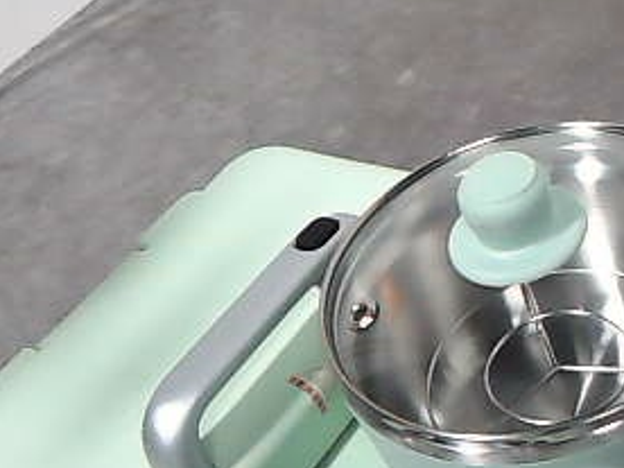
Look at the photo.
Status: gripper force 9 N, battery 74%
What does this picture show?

A pot with a clear lid, a mint green knob and a silver-grey handle sits on a mint green surface, with a wire rack visible inside and a grey surface behind.

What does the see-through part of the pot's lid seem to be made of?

Clear glass

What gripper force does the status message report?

The reported gripper force is 9 N.

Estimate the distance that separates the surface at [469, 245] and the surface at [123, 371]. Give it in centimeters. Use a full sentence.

The distance separating the surface at [469, 245] and the surface at [123, 371] is roughly 20.5 cm.

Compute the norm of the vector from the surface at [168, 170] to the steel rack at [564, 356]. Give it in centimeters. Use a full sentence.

The estimated distance from the steel rack at [564, 356] to the surface at [168, 170] is 45.6 cm.

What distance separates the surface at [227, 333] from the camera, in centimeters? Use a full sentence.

From the lens, the surface at [227, 333] is about 41.8 cm away.

